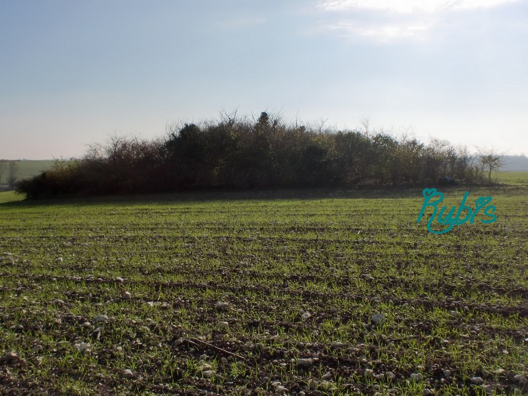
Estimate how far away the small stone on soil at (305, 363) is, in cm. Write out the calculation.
Opposite edges: (296, 363), (313, 363)
Real size ~ 15.5 cm
Size in pixels = 313 - 296 = 17 px
Focal length ~ 430 px
Depth = focal length * real size / size in pixels = 430 * 15.5 / 17 = 392.1 cm
